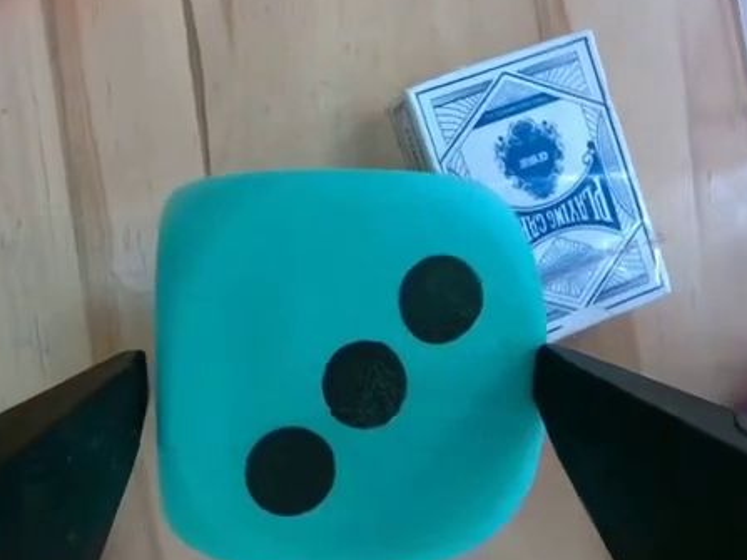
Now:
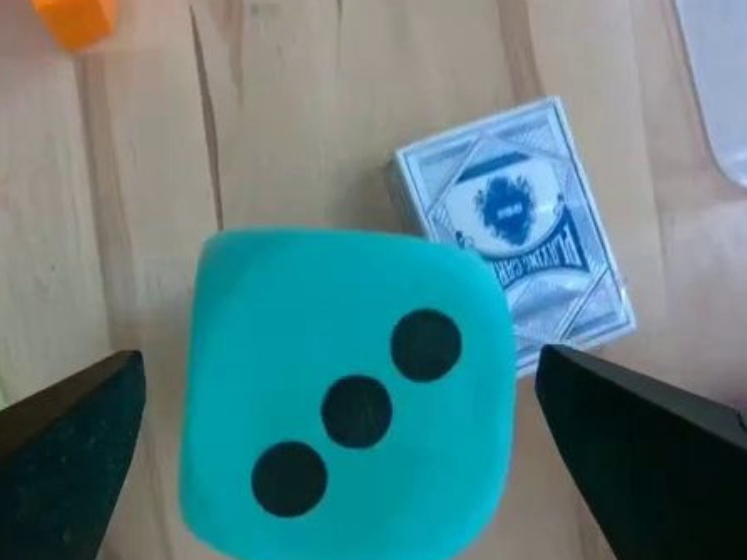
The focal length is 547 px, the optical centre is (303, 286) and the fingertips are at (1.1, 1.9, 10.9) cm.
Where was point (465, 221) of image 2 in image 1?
[484, 170]
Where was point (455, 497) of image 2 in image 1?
[487, 482]
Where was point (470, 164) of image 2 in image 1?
[490, 106]
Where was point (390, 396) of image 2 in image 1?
[402, 363]
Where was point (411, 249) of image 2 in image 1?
[422, 187]
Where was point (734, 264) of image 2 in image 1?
out of view
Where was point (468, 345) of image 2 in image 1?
[490, 297]
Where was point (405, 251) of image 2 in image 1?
[414, 190]
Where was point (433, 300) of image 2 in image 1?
[448, 245]
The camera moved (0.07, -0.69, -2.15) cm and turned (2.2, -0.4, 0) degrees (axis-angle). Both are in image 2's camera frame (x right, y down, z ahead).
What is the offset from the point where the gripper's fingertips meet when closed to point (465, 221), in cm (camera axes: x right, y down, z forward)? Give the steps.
In image 1: (484, 170)
Lens distortion: small
Corrected for the turn = (484, 170) rotated by (-2.2, 0.4, 0) degrees = (487, 192)
Disparity in y = 192 − 221 = -29 px
Pixels from centre = 192 − 286 = -94 px
Depth = (focal length × move down − pixels from centre × move ahead) ÷ disparity = (547 × (-0.69) − (-94) × (-2.15)) ÷ (-29) = (-377.43 − 202.1) ÷ (-29) = -579.53 ÷ (-29) = 20.0 cm
Right of the camera = (x − centre x) × depth ÷ focal length = (465 − 303) × 20.0 ÷ 547 = 5.9 cm
Down from the camera = (y − centre y) × depth ÷ focal length = (221 − 286) × 20.0 ÷ 547 = -2.4 cm
Offset = (right, down, depth) − fingertips = (5.9, -2.4, 20.0) − (1.1, 1.9, 10.9) = (4.8, -4.3, 9.1) cm
Would the fingertips close on that exact spot? no
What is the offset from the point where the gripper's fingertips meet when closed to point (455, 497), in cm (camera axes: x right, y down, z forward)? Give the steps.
In image 1: (487, 482)
Lens distortion: small
Corrected for the turn = (487, 482) rotated by (-2.2, 0.4, 0) degrees = (494, 507)
Disparity in x = 494 − 455 = 39 px
Pixels from centre = 494 − 303 = 191 px
Depth = (focal length × move right − pixels from centre × move ahead) ÷ disparity = (547 × 0.07 − 191 × (-2.15)) ÷ 39 = (38.29 − (-410.65)) ÷ 39 = 448.94 ÷ 39 = 11.5 cm
Right of the camera = (x − centre x) × depth ÷ focal length = (455 − 303) × 11.5 ÷ 547 = 3.2 cm
Down from the camera = (y − centre y) × depth ÷ focal length = (497 − 286) × 11.5 ÷ 547 = 4.4 cm
Offset = (right, down, depth) − fingertips = (3.2, 4.4, 11.5) − (1.1, 1.9, 10.9) = (2.1, 2.5, 0.6) cm
Would the fingertips close on that exact spot? no
